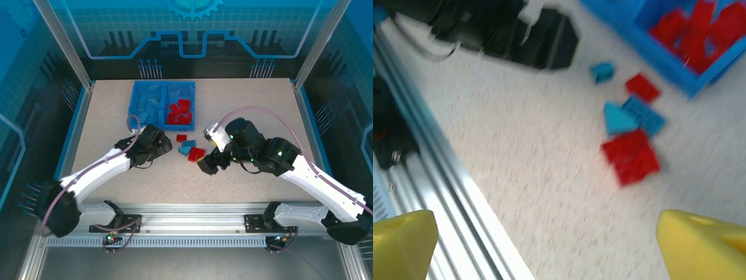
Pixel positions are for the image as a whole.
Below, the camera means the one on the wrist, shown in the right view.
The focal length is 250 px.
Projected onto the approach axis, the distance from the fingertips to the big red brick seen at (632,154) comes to 9.1 inches.
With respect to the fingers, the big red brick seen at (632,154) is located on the right.
